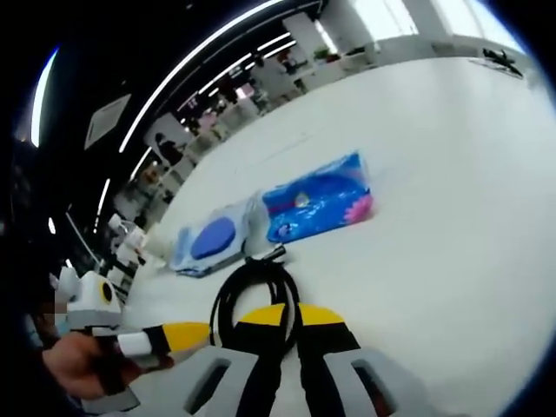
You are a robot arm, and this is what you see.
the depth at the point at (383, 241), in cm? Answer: Around 14.7 centimeters.
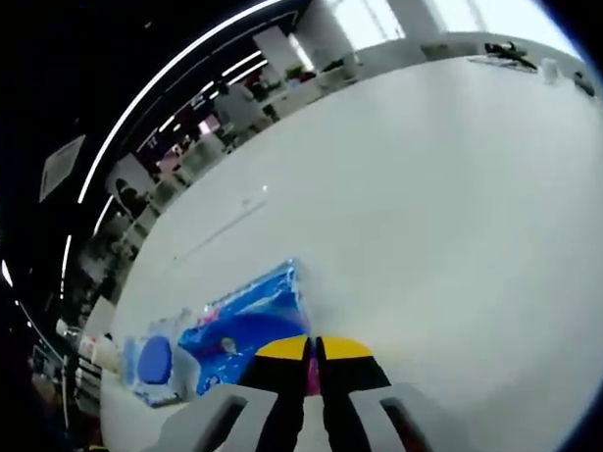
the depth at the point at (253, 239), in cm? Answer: Around 25.9 centimeters.
